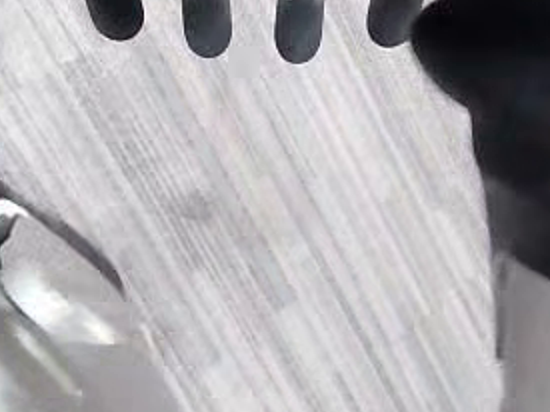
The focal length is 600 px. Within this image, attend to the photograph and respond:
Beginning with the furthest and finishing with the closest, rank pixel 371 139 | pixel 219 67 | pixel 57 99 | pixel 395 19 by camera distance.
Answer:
pixel 371 139 > pixel 219 67 > pixel 57 99 > pixel 395 19

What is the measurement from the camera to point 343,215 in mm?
668

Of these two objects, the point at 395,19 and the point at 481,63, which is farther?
the point at 395,19

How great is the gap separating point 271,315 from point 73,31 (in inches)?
13.46

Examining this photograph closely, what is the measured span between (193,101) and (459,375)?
44.3 cm

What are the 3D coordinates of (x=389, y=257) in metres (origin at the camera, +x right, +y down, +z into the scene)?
(0.130, 0.057, 0.689)

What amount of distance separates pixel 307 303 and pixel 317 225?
0.277ft

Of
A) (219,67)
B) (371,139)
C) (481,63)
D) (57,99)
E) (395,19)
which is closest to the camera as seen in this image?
(481,63)

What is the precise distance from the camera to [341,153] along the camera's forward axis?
0.666m

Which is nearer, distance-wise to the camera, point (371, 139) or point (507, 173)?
point (507, 173)

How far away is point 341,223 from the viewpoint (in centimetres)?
66.7

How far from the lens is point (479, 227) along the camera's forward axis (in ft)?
2.402

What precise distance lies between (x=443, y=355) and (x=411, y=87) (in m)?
0.315

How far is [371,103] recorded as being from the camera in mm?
679

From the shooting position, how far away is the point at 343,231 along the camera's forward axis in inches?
26.32

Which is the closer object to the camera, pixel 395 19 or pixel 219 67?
pixel 395 19

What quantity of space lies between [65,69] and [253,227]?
9.37 inches

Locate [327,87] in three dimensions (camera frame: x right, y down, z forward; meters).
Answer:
(0.057, -0.131, 0.659)

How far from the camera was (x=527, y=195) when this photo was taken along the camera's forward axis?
0.074 metres

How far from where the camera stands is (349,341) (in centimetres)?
67.2

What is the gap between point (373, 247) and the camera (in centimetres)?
68.1

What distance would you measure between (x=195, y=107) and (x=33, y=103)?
150 mm

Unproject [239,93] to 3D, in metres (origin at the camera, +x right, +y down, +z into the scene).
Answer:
(-0.037, -0.117, 0.623)
